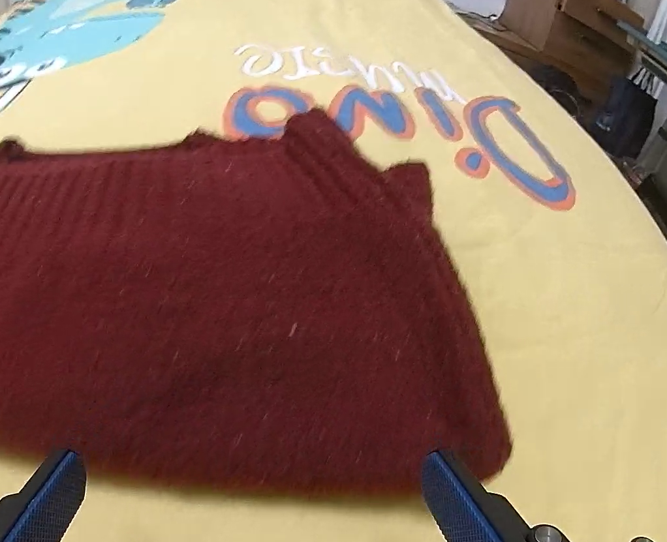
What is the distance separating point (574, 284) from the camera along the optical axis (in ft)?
0.89

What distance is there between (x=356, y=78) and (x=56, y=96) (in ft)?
1.10

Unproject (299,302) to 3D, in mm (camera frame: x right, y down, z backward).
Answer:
(-17, 16, -201)

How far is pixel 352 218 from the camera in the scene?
231 mm

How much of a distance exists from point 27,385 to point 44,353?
0.75 inches

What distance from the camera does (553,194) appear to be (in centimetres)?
34.6

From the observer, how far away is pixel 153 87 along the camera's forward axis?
1.168ft

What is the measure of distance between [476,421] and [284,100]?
0.32 meters

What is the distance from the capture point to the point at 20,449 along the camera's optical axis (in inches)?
5.21

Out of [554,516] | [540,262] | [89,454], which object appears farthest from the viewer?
[540,262]

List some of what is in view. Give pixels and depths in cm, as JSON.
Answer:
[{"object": "bed", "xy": [590, 292], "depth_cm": 27.2}, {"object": "maroon sweater", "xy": [160, 317], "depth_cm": 18.4}]

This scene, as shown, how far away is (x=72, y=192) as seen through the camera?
0.22 metres

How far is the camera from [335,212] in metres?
0.23

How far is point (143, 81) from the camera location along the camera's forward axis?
0.36 m

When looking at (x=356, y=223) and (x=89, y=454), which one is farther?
(x=356, y=223)

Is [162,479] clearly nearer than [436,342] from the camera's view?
Yes

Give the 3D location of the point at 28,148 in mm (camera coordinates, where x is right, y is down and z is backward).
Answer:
(-264, -125, -275)

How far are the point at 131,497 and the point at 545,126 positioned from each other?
1.949 feet
